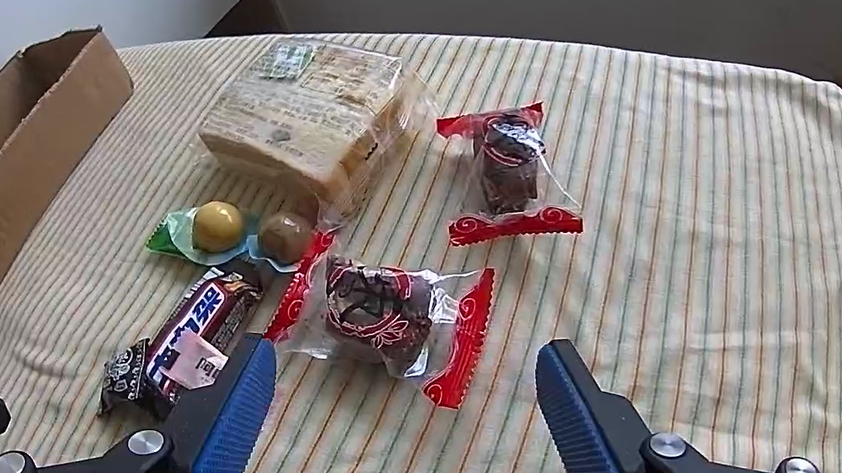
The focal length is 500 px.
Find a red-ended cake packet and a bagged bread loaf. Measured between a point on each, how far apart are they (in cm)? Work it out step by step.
Red-ended cake packet: at (512, 193), depth: about 20.4 cm
Bagged bread loaf: at (316, 117), depth: about 23.0 cm
Offset in the image plane: about 9.5 cm
Depth offset = 23.0 - 20.4 = 2.6 cm
Total distance = sqrt(offset in the image plane^2 + depth offset^2) = sqrt(9.5^2 + 2.6^2) = 9.8 cm
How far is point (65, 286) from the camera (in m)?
0.25
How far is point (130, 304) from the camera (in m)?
0.23
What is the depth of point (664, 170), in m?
0.22
